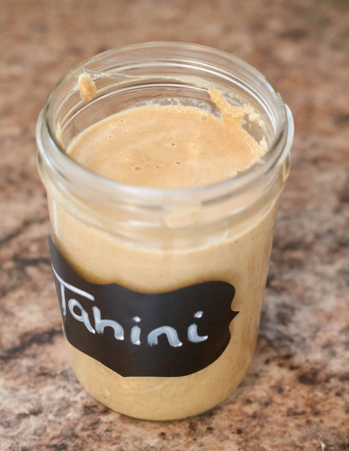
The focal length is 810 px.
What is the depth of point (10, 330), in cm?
30.5
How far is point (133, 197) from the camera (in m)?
0.217
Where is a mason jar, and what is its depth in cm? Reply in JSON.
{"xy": [158, 239], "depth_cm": 22.5}
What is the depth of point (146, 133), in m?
0.273
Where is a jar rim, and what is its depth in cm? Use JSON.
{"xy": [162, 194], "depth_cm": 21.5}
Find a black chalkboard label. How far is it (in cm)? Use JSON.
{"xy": [144, 323], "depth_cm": 23.9}
